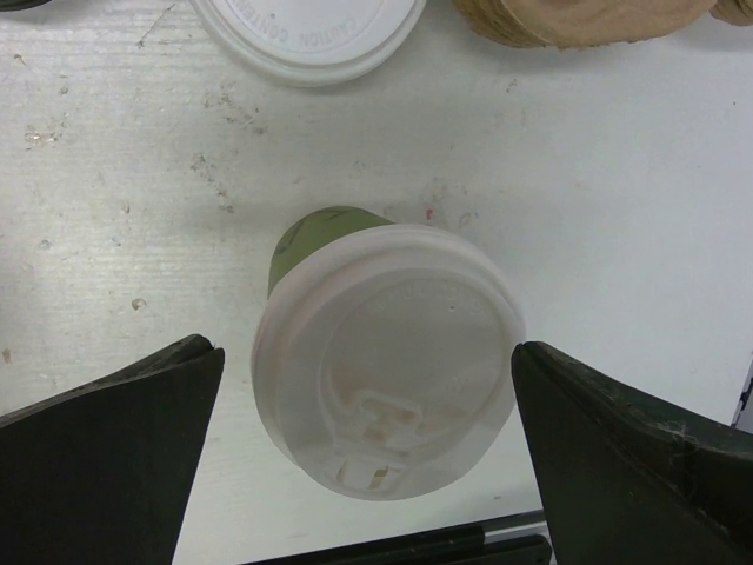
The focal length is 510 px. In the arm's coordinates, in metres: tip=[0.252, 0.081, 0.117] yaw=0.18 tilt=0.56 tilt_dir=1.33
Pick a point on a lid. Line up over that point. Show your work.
Lid: pixel (390, 332)
Going straight down, the gripper lands at: (363, 344)
Offset right in the image ≈ 0.006 m
Offset up in the image ≈ 0.006 m
Image right, in the arm's axes = (cos(yaw), sin(yaw)) = (cos(0.18), sin(0.18)) = (0.984, 0.179)
Image up, in the arm's axes = (-sin(yaw), cos(yaw)) = (-0.179, 0.984)
Move = offset right × image right + offset up × image up = 0.006 × (0.984, 0.179) + 0.006 × (-0.179, 0.984) = (0.005, 0.007) m
Target = tip + move = (0.252, 0.081) + (0.005, 0.007) = (0.257, 0.088) m
Distance to move = √(0.005² + 0.007²) = 0.009 m
Already lined up (within 0.02 m)? 0.009 < 0.02, so yes
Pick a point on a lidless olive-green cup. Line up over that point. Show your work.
Lidless olive-green cup: pixel (334, 223)
Going straight down, the gripper lands at: (363, 344)
Offset right in the image ≈ 0.008 m (as if seen from straight overhead; perspective puts the point's pixel left of the landing spot)
Offset up in the image ≈ 0.014 m
Image right, in the arm's axes = (cos(yaw), sin(yaw)) = (cos(0.18), sin(0.18)) = (0.984, 0.179)
Image up, in the arm's axes = (-sin(yaw), cos(yaw)) = (-0.179, 0.984)
Move = offset right × image right + offset up × image up = 0.008 × (0.984, 0.179) + 0.014 × (-0.179, 0.984) = (0.005, 0.015) m
Target = tip + move = (0.252, 0.081) + (0.005, 0.015) = (0.257, 0.096) m
Distance to move = √(0.005² + 0.015²) = 0.016 m
Already lined up (within 0.02 m)? 0.016 < 0.02, so yes
